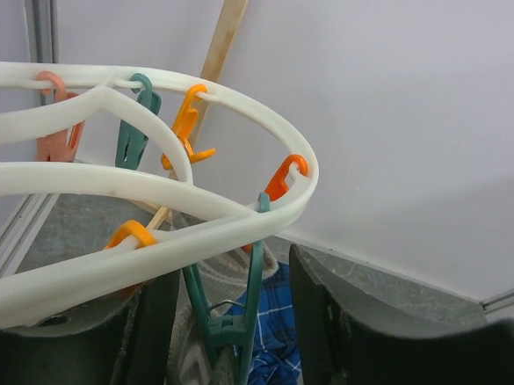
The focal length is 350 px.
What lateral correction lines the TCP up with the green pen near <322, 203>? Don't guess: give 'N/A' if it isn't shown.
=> N/A
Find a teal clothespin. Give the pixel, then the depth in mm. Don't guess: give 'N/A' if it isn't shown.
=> <224, 330>, 135mm
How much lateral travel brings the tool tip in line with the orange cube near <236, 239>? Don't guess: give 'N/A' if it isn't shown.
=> N/A
